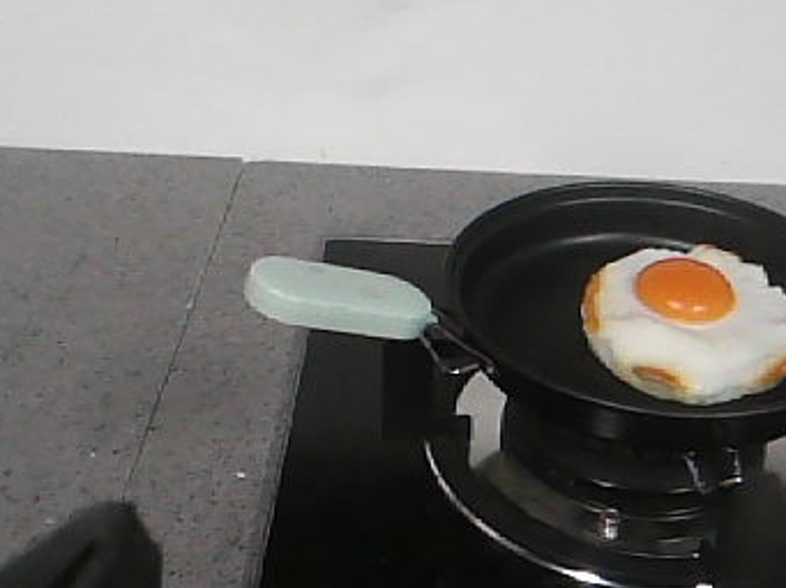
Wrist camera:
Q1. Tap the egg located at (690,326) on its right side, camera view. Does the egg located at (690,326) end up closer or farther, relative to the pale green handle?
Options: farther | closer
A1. closer

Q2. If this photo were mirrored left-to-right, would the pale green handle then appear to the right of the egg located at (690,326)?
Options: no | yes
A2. yes

